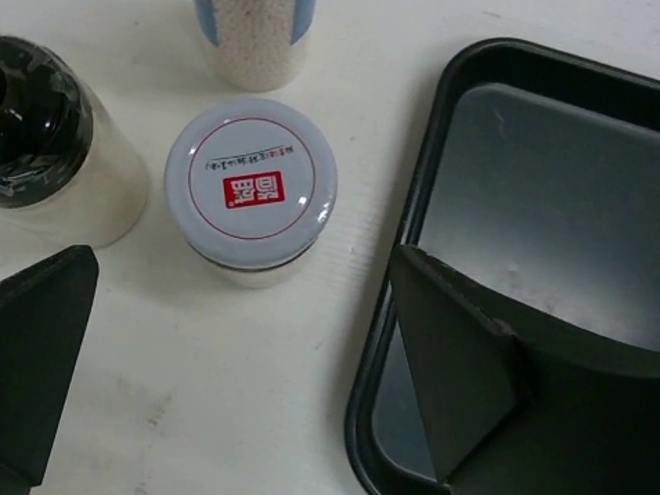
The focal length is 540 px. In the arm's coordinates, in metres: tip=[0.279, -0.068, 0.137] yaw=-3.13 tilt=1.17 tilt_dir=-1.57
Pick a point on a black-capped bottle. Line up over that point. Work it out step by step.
Black-capped bottle: at (8, 129)
Spot straight below the gripper: (241, 283)
Offset right in the image ~ -0.075 m
Offset up in the image ~ 0.043 m
Image right, in the arm's axes = (cos(yaw), sin(yaw)) = (cos(-3.13), sin(-3.13)) = (-1.000, -0.012)
Image up, in the arm's axes = (-sin(yaw), cos(yaw)) = (0.012, -1.000)
Move = offset right * image right + offset up * image up = -0.075 * (-1.000, -0.012) + 0.043 * (0.012, -1.000) = (0.076, -0.042) m
Goal = tip + move = (0.279, -0.068) + (0.076, -0.042) = (0.355, -0.110) m
Length of the move = sqrt(0.076**2 + (-0.042)**2) = 0.087 m
Lined up to begin with (within 0.02 m)? 0.087 >= 0.02, so no
